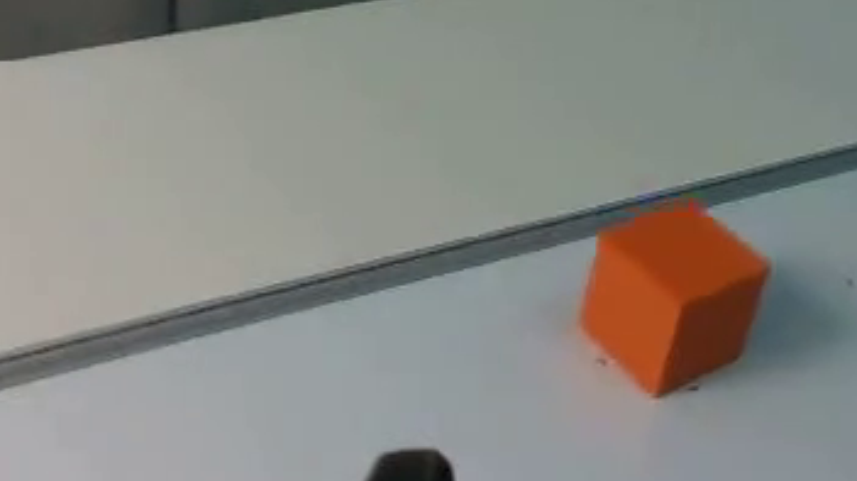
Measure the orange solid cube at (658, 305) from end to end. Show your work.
True size ≈ 6.8 cm
Endpoints: (612, 355), (729, 230)
Size in the image = √((729 − 612)² + (355 − 230)²) = 171 px
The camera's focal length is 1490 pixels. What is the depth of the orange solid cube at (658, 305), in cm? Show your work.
Distance from the camera = focal length × true size / size in the image = 1490 × 6.8 / 171 = 59.3 cm
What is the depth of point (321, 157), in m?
0.69
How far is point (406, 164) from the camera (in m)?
0.69
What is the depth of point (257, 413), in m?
0.56
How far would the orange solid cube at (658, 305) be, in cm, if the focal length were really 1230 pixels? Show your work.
Distance from the camera = focal length × true size / size in the image = 1230 × 6.8 / 171 = 48.9 cm
